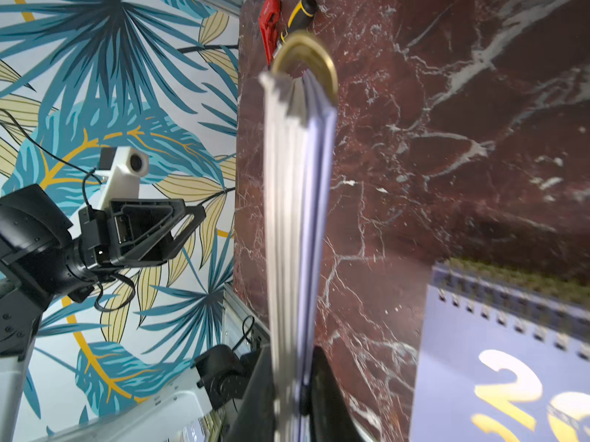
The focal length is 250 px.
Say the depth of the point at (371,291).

Its depth is about 0.320 meters.

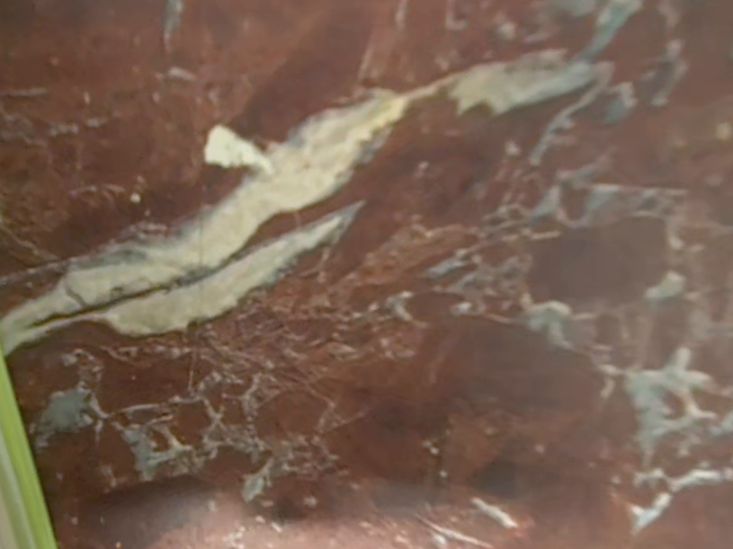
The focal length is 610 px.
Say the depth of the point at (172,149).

Its depth is about 0.098 meters.

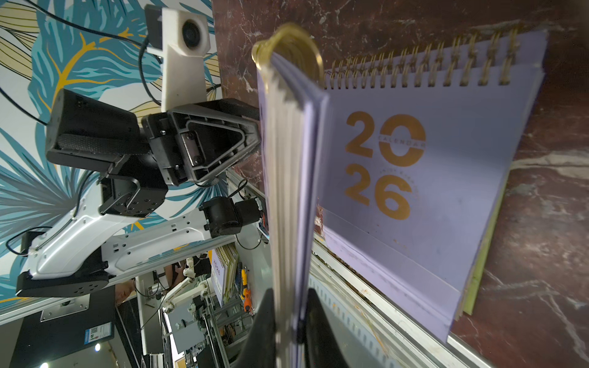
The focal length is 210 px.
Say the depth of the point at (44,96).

Its depth is about 0.516 meters.

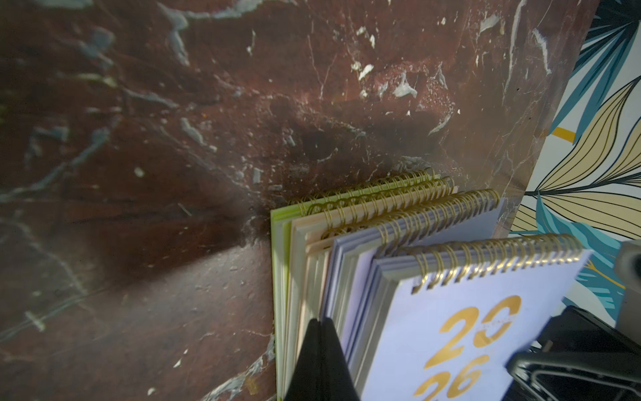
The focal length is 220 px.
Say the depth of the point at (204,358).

Its depth is about 0.123 meters.

